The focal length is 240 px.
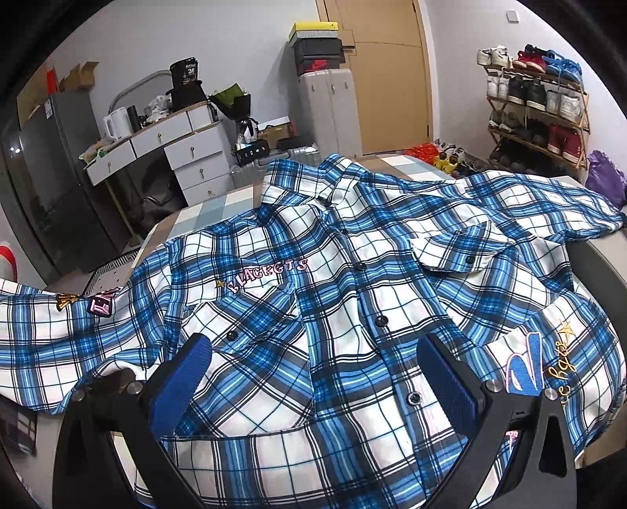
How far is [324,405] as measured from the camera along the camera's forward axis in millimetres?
148

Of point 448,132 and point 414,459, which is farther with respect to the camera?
point 448,132

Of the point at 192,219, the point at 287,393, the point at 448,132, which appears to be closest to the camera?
the point at 287,393

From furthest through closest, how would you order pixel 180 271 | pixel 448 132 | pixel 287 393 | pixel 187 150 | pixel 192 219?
1. pixel 448 132
2. pixel 187 150
3. pixel 192 219
4. pixel 180 271
5. pixel 287 393

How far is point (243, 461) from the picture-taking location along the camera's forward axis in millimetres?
124

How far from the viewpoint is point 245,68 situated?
1.137m

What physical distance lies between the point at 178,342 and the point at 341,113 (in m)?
1.311

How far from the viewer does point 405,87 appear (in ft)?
4.618

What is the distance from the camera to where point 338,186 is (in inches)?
13.74

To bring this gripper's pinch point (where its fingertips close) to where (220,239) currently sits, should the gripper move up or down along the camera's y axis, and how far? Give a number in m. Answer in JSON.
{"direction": "up", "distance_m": 0.075}

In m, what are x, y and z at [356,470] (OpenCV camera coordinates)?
(0.026, 0.129, 0.110)

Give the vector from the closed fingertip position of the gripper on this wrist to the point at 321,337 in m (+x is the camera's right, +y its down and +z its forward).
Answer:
(0.007, 0.023, 0.064)

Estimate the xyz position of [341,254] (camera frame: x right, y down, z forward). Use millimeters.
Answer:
(29, -13, 251)

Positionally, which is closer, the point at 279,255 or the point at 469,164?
the point at 279,255

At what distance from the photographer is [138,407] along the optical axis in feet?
0.164

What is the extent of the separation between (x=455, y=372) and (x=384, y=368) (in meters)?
0.100

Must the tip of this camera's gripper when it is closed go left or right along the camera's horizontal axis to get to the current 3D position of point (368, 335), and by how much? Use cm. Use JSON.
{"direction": "right", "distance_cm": 4.4}

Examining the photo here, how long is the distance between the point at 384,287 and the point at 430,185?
0.253 meters

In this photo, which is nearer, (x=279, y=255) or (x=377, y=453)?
(x=377, y=453)

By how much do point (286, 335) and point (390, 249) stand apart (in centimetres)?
14.5

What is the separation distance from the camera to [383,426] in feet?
0.429

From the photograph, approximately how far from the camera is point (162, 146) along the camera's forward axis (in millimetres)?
996

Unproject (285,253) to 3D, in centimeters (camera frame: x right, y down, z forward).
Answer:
(-3.5, -1.7, 29.3)

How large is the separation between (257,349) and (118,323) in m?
0.181

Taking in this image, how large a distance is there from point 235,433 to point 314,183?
0.332 m

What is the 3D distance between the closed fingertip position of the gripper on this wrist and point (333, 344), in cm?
6.3

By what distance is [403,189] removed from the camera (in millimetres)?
353
